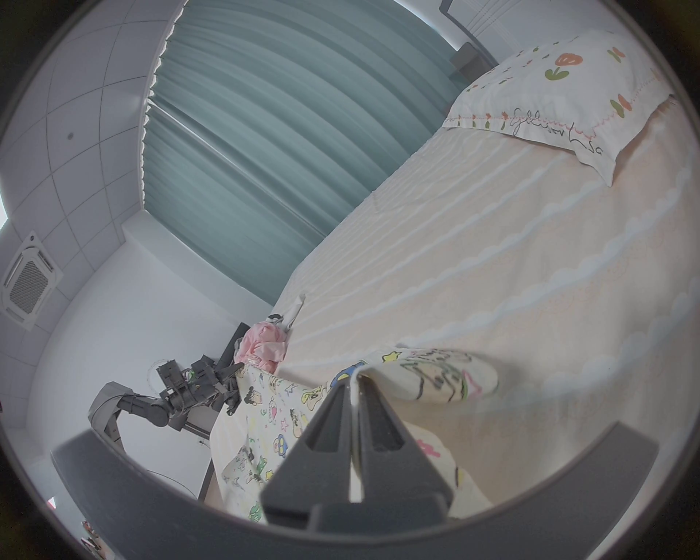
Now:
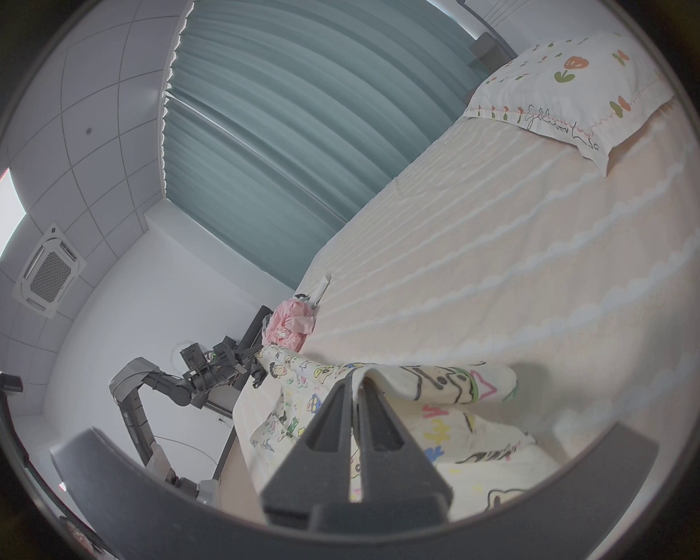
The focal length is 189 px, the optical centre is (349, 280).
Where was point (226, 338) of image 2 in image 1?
[204, 357]
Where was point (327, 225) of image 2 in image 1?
[307, 241]
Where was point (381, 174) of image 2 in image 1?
[361, 188]
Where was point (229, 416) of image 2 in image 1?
[208, 439]
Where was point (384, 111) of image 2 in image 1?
[363, 125]
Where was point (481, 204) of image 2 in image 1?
[463, 220]
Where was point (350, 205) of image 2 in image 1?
[330, 220]
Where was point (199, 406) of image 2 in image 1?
[178, 428]
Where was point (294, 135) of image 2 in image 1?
[273, 148]
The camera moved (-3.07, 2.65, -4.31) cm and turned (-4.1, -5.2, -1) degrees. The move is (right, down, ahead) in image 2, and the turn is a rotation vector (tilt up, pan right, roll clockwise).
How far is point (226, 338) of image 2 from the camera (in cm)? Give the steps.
Match in image 1: (204, 357)
Lens distortion: too large to triangulate
Depth by eye: about 214.0 cm
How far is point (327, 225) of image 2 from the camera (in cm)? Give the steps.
Match in image 1: (307, 241)
Lens distortion: small
Without the rotation = (307, 241) rotated by (4.1, 5.2, 1) degrees = (325, 227)
Disparity in x = 325 - 327 = -2 px, too small to triangulate
Depth by eye: about 176.3 cm
